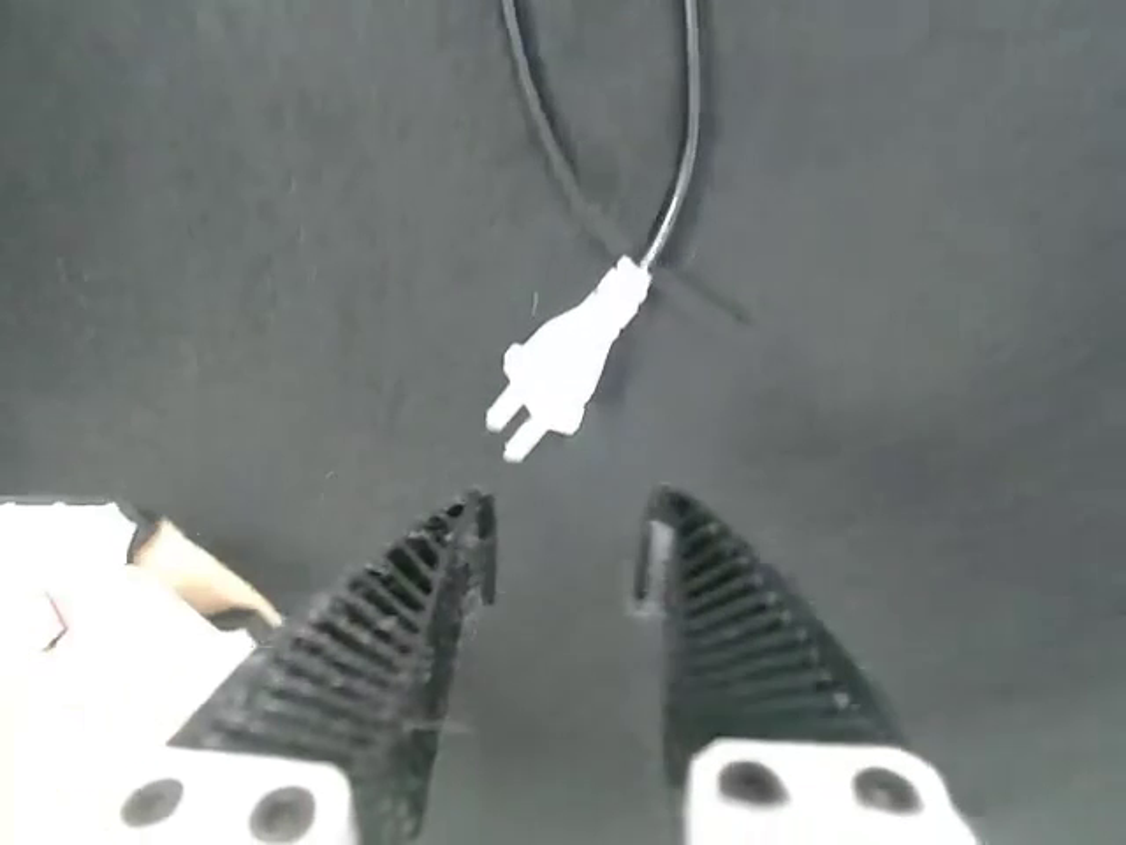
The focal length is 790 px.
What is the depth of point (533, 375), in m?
0.20
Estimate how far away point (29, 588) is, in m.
0.23
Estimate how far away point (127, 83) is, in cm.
17.3
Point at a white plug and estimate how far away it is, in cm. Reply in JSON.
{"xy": [553, 370], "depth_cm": 20.2}
